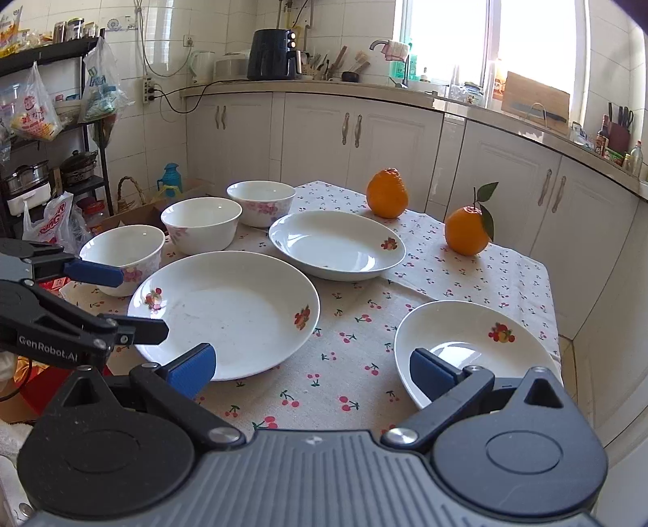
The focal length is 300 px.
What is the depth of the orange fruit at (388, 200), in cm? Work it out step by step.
True span ≈ 8.9 cm
Opposite edges: (376, 173), (396, 217)
Apparent span = √((396 - 376)² + (217 - 173)²) = 48 px
Depth = focal length · true span / apparent span = 300 · 8.9 / 48 = 55.6 cm
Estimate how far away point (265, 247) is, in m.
0.42
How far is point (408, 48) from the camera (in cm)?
113.6
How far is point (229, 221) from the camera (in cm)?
36.2
